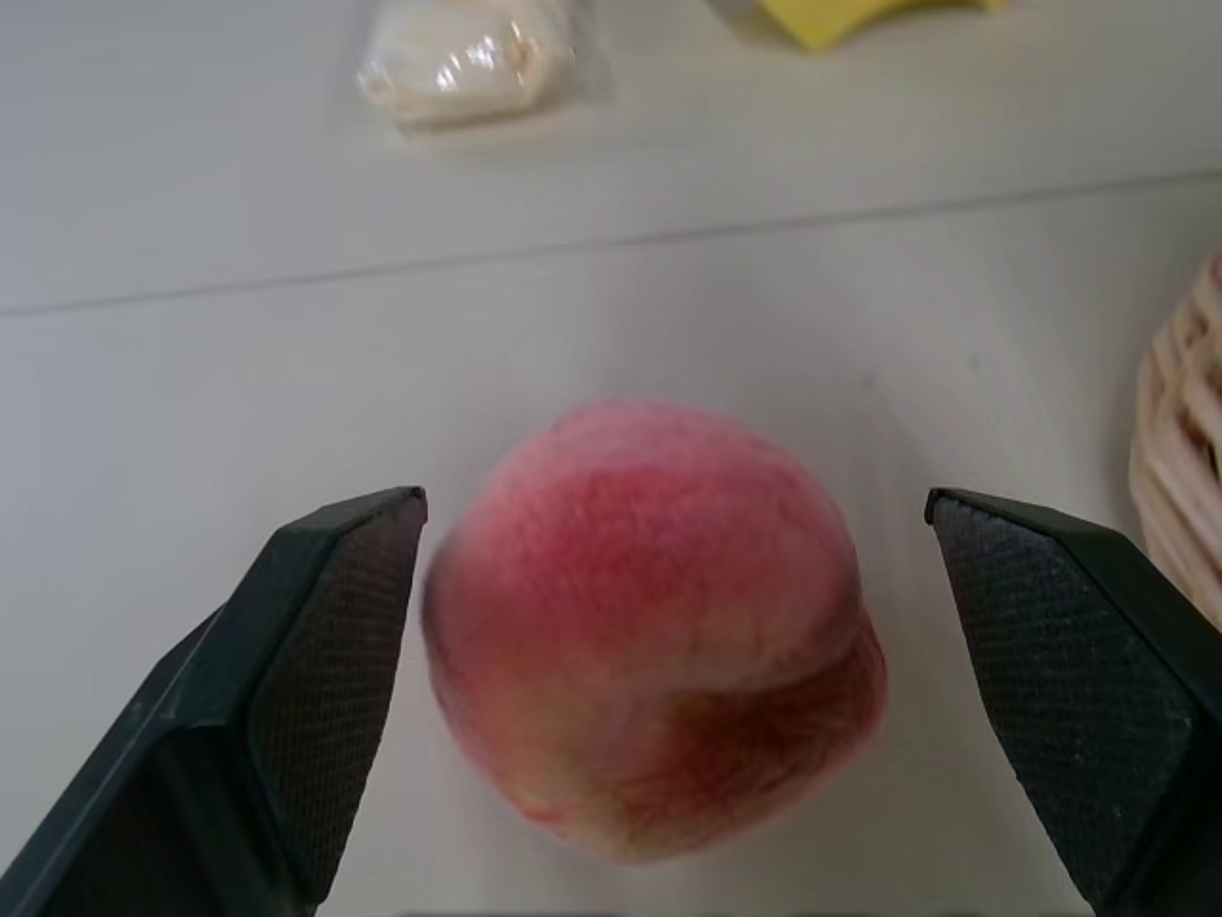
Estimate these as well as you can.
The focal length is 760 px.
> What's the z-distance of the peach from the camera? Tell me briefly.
Looks like 3.2 inches.
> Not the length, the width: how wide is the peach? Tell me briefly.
Roughly 2.1 inches.
